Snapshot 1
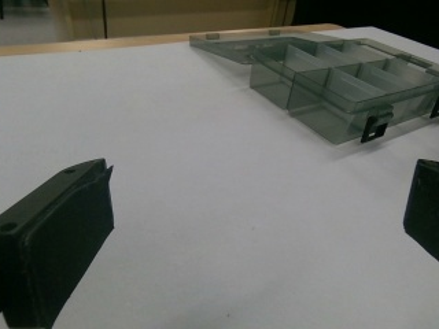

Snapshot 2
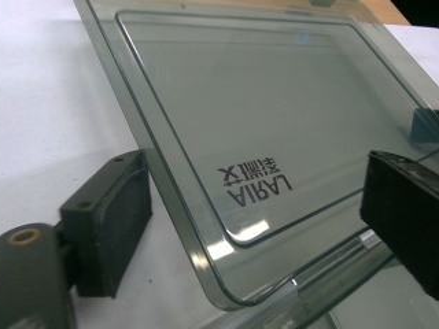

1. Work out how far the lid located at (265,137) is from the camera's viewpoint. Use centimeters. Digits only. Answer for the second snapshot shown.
14.3
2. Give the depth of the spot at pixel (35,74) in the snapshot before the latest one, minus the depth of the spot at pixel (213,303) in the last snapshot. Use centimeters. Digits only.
20.7
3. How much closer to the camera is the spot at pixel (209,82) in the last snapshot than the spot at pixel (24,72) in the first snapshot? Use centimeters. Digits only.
15.6
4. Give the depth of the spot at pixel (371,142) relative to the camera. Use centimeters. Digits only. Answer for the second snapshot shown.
18.3
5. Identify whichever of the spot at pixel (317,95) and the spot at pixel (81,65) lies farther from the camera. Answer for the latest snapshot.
spot at pixel (317,95)
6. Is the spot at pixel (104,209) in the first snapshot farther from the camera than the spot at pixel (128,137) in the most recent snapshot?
No.
